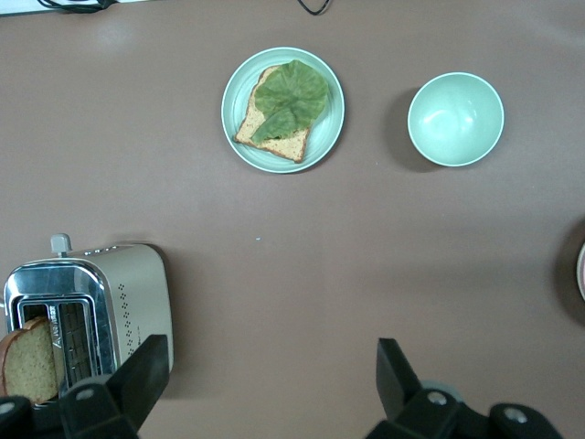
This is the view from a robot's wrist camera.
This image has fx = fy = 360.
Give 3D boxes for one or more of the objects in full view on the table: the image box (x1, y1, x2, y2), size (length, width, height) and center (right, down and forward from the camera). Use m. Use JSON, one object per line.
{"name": "mint green bowl", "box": [408, 72, 505, 166], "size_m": [0.132, 0.128, 0.041], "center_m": [0.243, -0.148, 0.537]}

